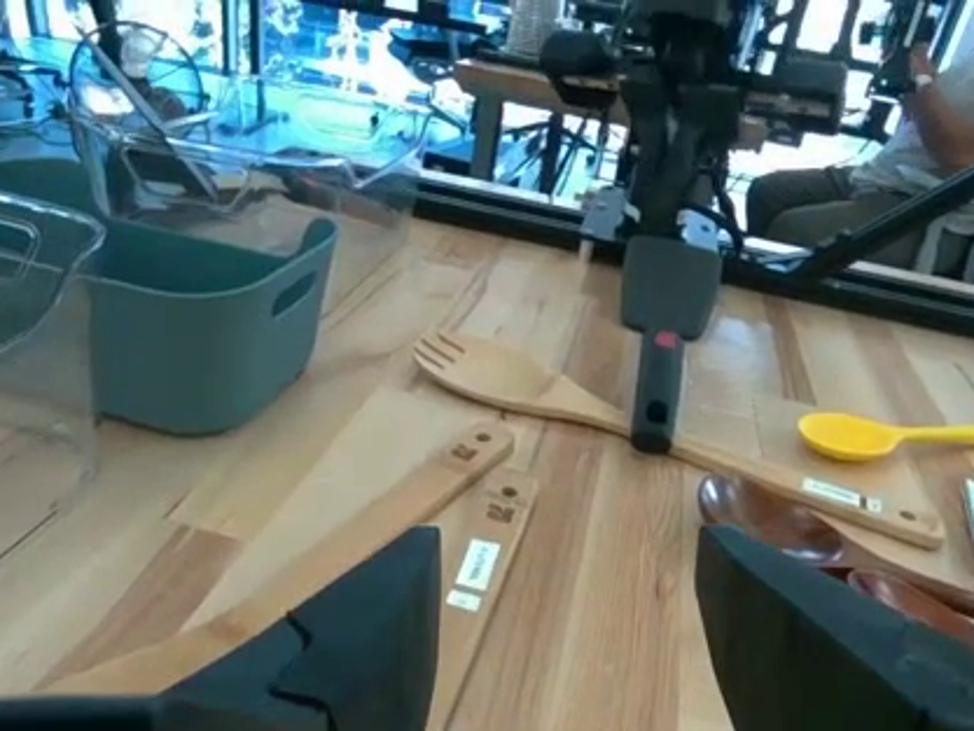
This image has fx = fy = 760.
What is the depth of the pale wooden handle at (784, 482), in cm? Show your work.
Real size ≈ 14.1 cm
Endpoints: (674, 446), (942, 535)
Size in pixels = √((942 − 674)² + (535 − 446)²) = 282 px
Depth = focal length × real size ÷ size in pixels = 760 × 14.1 ÷ 282 = 38.0 cm
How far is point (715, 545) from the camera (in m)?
0.099
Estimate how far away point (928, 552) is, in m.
0.375
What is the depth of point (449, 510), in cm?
34.4
